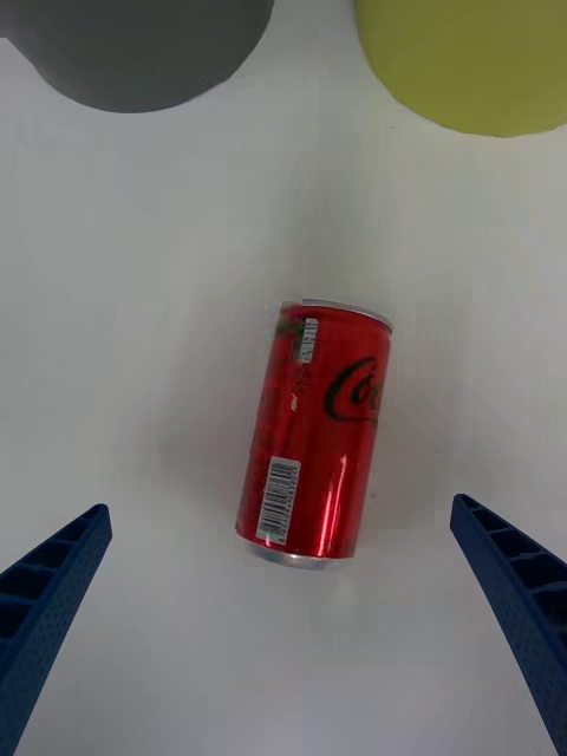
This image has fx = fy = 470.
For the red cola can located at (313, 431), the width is 2 in.
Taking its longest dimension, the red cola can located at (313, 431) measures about 4 in.
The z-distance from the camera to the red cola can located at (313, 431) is 7 in.
